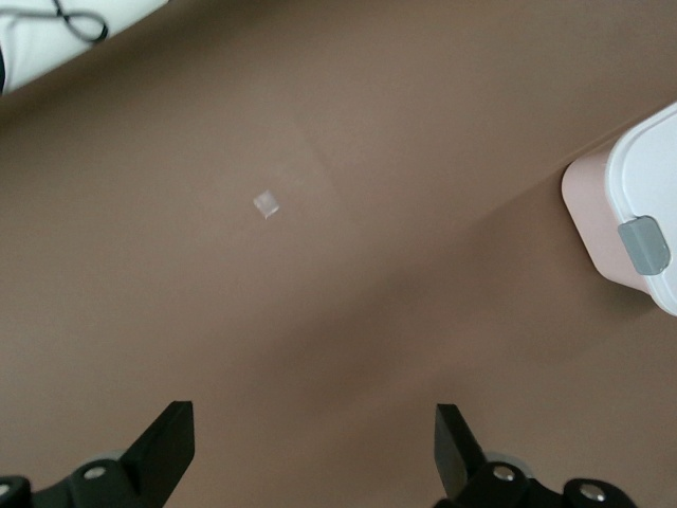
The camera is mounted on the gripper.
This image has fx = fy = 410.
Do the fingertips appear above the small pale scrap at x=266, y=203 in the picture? No.
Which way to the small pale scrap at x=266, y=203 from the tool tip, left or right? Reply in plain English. Measured against the claw, the small pale scrap at x=266, y=203 lies left.
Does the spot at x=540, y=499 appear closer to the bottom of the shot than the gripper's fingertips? Yes.
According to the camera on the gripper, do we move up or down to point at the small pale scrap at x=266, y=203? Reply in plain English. For the fingers to point right at the small pale scrap at x=266, y=203, the wrist-cam view says move up.
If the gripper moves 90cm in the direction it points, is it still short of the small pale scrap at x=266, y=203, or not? no
